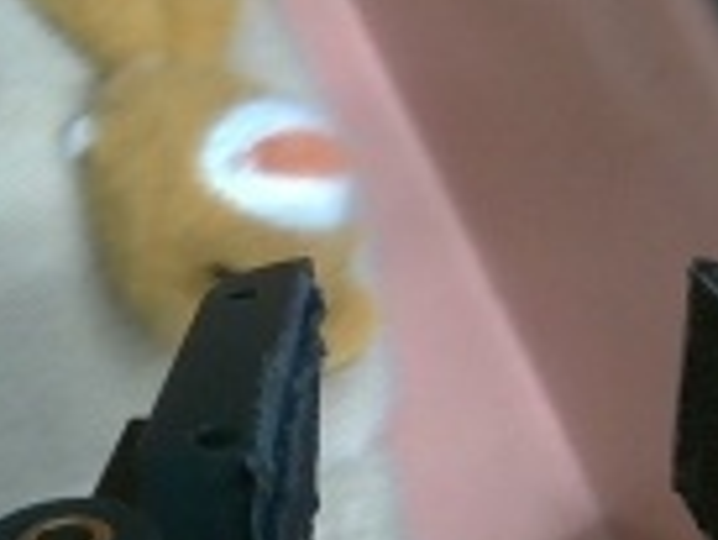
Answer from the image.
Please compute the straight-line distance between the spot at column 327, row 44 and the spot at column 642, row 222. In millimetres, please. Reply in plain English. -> 73 mm or so.
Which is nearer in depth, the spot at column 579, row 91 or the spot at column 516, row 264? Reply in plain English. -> Looks like the spot at column 579, row 91.
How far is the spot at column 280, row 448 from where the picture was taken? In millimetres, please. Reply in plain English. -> 79 mm, roughly.
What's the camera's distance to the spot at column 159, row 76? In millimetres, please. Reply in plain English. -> Approximately 158 mm.
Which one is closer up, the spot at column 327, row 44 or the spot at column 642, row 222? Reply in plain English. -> Going with the spot at column 642, row 222.
